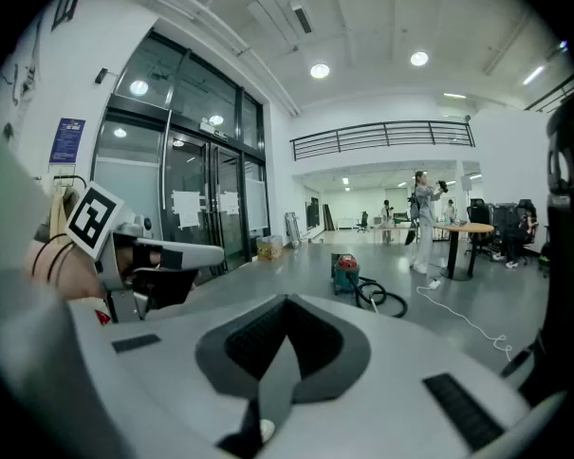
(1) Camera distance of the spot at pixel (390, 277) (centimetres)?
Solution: 187.1 centimetres
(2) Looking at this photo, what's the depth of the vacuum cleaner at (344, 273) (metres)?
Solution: 1.675 metres
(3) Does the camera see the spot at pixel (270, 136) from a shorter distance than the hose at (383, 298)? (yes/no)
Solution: no
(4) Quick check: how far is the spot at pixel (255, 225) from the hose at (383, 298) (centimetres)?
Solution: 295.3 centimetres
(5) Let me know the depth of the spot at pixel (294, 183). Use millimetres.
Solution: 4885 millimetres
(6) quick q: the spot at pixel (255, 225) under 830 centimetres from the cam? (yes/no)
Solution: yes
